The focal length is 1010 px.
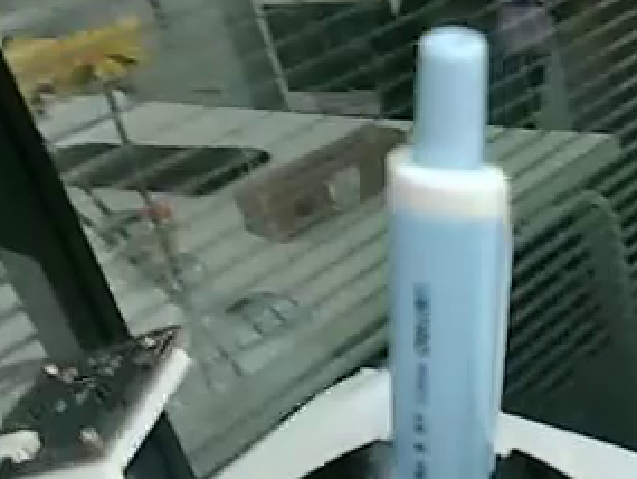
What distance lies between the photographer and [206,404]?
30.24 inches

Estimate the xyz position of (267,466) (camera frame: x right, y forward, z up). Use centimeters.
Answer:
(-3.6, 70.1, -15.7)

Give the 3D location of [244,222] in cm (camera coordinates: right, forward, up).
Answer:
(-5.6, 80.6, 1.2)

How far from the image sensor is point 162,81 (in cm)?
75.2

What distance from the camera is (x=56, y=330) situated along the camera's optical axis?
727 millimetres

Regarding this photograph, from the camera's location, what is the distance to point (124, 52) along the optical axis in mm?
734

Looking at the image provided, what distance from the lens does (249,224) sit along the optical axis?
2.648ft

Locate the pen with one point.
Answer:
(448,280)

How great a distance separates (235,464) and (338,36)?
1.150 feet

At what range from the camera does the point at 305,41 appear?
32.35 inches

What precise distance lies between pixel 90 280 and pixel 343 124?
249mm

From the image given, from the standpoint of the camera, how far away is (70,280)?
723mm

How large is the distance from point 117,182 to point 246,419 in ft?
0.644

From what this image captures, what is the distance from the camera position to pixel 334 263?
0.854 metres
